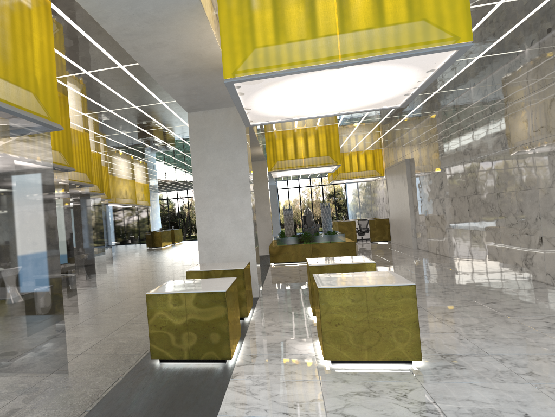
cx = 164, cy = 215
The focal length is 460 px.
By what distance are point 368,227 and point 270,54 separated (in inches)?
1156

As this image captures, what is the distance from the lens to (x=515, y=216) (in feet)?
42.5

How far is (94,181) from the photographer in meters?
21.9

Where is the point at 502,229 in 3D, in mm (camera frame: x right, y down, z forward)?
(10064, 428, 13791)

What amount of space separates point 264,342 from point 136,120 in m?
10.2

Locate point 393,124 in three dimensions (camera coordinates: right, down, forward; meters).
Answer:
(10.25, -4.10, 20.76)

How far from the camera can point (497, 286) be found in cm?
1172

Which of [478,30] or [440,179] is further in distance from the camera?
[440,179]

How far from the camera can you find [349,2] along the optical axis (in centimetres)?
601

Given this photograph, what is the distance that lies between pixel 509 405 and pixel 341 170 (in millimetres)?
26510

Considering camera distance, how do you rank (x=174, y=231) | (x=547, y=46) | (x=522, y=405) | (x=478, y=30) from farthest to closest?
1. (x=174, y=231)
2. (x=547, y=46)
3. (x=478, y=30)
4. (x=522, y=405)

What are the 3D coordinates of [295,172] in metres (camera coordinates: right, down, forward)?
(6.17, -2.02, 21.92)

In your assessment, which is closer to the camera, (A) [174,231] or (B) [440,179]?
(B) [440,179]

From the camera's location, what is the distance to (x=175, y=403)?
18.9 ft

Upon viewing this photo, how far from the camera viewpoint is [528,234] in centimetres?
1234

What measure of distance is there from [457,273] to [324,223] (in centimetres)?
846

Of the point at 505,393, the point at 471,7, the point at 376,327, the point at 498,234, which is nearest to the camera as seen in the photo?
the point at 505,393

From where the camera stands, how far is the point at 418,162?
71.9 ft

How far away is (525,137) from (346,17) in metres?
9.29

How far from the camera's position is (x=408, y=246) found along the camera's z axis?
24.2 m

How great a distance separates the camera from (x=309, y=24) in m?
6.14

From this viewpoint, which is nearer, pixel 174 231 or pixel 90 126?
pixel 90 126

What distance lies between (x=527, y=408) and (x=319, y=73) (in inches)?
181
